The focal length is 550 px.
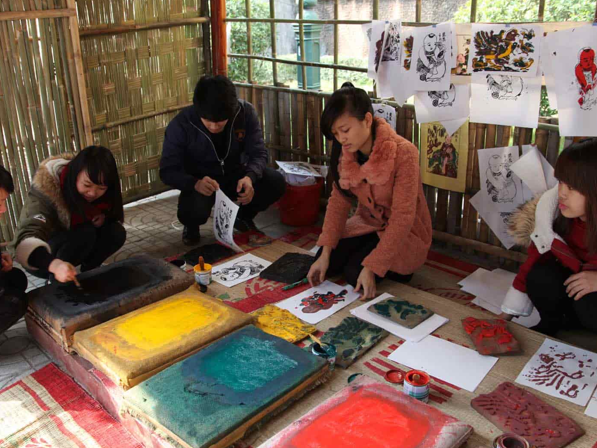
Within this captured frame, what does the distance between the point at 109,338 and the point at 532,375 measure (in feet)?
4.95

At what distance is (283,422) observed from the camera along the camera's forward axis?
1748 millimetres

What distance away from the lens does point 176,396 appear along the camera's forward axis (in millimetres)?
1721

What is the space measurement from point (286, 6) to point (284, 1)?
0.69 m

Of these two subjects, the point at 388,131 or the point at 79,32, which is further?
the point at 79,32

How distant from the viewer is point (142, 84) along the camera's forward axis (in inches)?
147

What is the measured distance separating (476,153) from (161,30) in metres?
2.28

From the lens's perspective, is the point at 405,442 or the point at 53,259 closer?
the point at 405,442

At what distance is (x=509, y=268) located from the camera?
2.89 m

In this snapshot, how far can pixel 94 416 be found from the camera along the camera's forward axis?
1951 millimetres

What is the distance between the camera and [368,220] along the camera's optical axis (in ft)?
9.01

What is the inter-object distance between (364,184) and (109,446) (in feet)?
4.94

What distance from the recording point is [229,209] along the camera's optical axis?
294 cm

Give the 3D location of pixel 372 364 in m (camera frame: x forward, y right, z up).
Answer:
(2.04, 0.27, -0.52)

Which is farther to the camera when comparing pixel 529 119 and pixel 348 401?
pixel 529 119

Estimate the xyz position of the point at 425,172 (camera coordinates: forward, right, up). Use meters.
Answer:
(3.09, 0.71, 0.29)

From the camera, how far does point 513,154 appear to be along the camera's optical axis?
268 cm

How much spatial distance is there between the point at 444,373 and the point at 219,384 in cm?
80

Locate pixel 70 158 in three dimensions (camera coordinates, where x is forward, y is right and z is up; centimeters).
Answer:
(268, -111, 32)

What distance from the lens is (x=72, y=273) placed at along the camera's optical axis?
2.26 m

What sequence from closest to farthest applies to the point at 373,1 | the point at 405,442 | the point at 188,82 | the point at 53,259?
the point at 405,442
the point at 53,259
the point at 373,1
the point at 188,82

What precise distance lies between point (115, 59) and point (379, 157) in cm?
204

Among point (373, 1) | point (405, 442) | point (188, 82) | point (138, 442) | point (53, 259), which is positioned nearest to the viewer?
point (405, 442)
